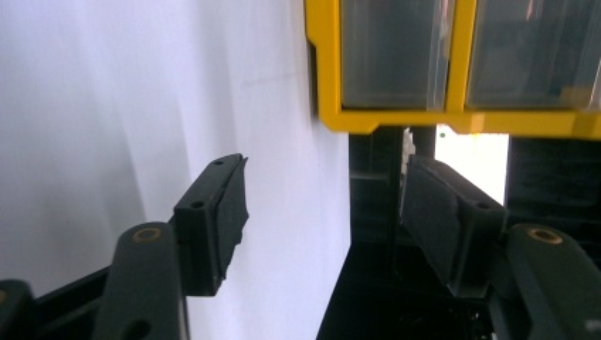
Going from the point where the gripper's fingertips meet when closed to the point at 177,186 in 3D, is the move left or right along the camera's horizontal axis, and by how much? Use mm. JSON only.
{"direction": "left", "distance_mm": 56}

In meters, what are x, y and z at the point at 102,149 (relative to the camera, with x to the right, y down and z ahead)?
(-0.058, -0.006, 0.090)

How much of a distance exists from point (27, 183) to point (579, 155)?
2.150m

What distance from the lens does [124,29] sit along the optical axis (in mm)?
94

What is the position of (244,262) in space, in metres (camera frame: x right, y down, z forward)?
(-0.031, 0.052, 0.173)

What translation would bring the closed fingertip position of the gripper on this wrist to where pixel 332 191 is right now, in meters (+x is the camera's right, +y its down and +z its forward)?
(0.029, 0.020, 0.252)

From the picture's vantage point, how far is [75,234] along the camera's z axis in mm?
84

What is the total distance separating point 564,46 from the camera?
203 millimetres

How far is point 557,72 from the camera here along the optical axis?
208mm

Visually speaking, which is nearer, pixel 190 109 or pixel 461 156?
pixel 190 109

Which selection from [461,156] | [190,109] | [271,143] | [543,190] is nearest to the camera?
[190,109]

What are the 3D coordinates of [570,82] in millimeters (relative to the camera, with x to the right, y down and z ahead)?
(183, -59, 207)

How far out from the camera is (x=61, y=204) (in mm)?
80

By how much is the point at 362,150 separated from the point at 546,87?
4.636 feet

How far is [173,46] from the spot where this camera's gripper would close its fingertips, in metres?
0.076

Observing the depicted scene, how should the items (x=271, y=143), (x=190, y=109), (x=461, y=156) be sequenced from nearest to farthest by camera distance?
(x=190, y=109)
(x=271, y=143)
(x=461, y=156)

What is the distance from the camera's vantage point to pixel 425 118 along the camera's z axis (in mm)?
239

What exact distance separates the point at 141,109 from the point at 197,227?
0.057 metres

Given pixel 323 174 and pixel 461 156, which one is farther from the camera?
pixel 461 156

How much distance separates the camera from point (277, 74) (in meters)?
0.200

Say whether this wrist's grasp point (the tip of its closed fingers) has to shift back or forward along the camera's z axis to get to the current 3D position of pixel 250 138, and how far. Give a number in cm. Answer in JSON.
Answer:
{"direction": "forward", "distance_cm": 5.9}

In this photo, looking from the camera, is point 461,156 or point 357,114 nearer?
point 357,114

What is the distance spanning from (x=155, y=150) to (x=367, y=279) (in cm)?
109.9

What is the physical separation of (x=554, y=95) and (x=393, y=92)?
0.355ft

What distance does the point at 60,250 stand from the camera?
0.080 metres

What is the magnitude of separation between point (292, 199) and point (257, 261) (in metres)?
0.065

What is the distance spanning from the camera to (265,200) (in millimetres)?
195
